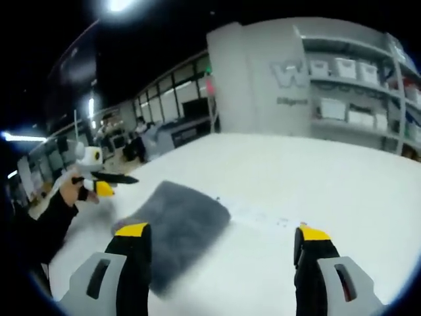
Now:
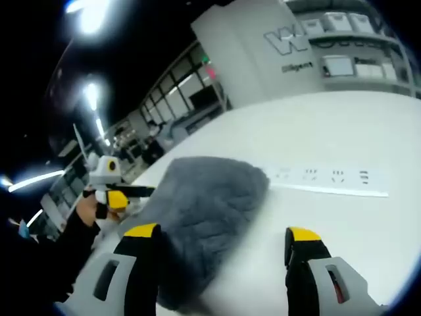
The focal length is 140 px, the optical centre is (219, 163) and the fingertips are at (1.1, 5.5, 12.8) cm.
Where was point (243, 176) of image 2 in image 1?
[214, 211]
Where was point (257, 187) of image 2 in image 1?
[222, 220]
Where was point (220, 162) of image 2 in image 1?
[200, 196]
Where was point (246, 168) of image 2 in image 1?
[217, 206]
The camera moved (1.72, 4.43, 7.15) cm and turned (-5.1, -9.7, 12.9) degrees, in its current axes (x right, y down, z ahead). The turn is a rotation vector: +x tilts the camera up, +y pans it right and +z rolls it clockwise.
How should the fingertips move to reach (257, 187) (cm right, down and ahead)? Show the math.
In image 1: (222, 220)
Lens distortion: too large to triangulate
Depth by eye ≈ 17.5 cm
Right of the camera ≈ 5.0 cm
Down from the camera ≈ 3.0 cm
From the fingertips = (right, down, depth) − fingertips = (5.0, 3.0, 17.5) − (1.1, 5.5, 12.8) = (3.9, -2.5, 4.7) cm
If I closed now, would that point be between the fingertips? no
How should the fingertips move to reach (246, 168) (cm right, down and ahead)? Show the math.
In image 1: (217, 206)
Lens distortion: too large to triangulate
Depth by eye ≈ 18.8 cm
Right of the camera = (x − centre x) × depth ÷ focal length = (246 − 219) × 18.8 ÷ 140 = 3.6 cm
Down from the camera = (y − centre y) × depth ÷ focal length = (168 − 163) × 18.8 ÷ 140 = 0.7 cm
From the fingertips = (right, down, depth) − fingertips = (3.6, 0.7, 18.8) − (1.1, 5.5, 12.8) = (2.5, -4.8, 6.0) cm
If I closed now, would that point be between the fingertips? no
